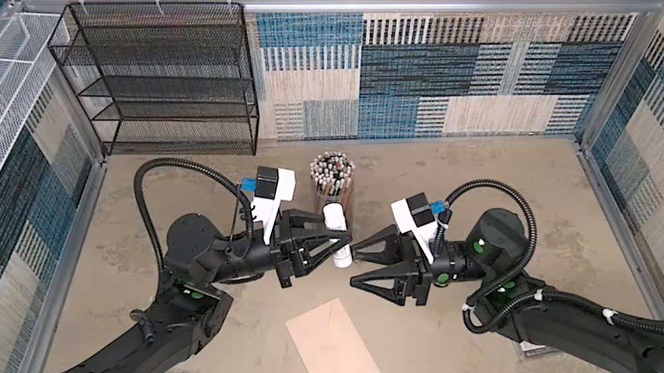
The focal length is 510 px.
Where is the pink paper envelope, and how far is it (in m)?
(329, 343), 0.913 m
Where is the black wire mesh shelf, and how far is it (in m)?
(151, 78), 1.114 m
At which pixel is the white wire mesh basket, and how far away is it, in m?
(10, 74), 0.872 m
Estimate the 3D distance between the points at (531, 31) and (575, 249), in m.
0.454
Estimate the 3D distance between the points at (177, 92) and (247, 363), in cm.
61.2
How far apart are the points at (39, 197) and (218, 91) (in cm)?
42.8
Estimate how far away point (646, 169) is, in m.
1.046
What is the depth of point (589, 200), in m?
1.118
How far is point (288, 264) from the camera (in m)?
0.626
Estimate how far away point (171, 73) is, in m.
1.112
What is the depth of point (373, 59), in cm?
109.4
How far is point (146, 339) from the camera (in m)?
0.545
